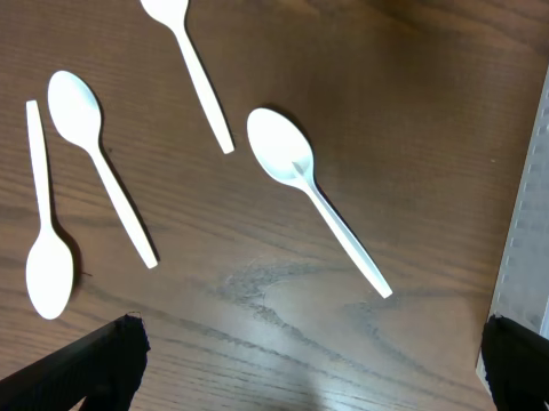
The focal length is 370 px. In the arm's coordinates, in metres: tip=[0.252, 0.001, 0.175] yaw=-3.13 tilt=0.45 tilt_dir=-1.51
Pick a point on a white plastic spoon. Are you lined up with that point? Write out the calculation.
White plastic spoon: at (49, 264)
Spot straight below the gripper: (315, 247)
Error right in the image ≈ -0.204 m
Error up in the image ≈ -0.014 m
Image right, in the arm's axes = (cos(yaw), sin(yaw)) = (cos(-3.13), sin(-3.13)) = (-1.000, -0.012)
Image up, in the arm's axes = (-sin(yaw), cos(yaw)) = (0.012, -1.000)
Move = error right × image right + error up × image up = -0.204 × (-1.000, -0.012) + (-0.014) × (0.012, -1.000) = (0.204, 0.016) m
New position = tip + move = (0.252, 0.001) + (0.204, 0.016) = (0.456, 0.017) m
Distance to move = √(0.204² + 0.016²) = 0.205 m
Lined up (within 0.02 m)? 0.205 ≥ 0.02, so no
